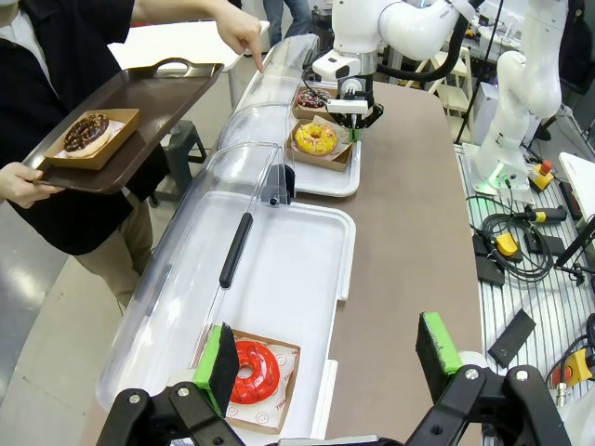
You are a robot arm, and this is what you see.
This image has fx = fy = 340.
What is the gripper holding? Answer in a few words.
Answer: Nothing, its jaws are open
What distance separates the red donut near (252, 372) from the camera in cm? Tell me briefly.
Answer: The z-distance from the camera to the red donut near (252, 372) is 43.6 centimeters.
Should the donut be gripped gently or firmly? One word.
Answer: Gently
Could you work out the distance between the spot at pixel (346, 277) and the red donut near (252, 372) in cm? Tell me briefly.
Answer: The spot at pixel (346, 277) and the red donut near (252, 372) are 20.9 centimeters apart.
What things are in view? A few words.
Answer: Donuts in boxes, trays, clear covers, robot arms, cables, people
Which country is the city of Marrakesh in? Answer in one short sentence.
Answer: Marrakesh is in Morocco.
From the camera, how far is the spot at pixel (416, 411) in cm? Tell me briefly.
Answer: The range from the camera to the spot at pixel (416, 411) is 42.4 centimeters.
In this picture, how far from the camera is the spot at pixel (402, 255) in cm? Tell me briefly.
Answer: From the lens, the spot at pixel (402, 255) is about 59.5 centimeters away.
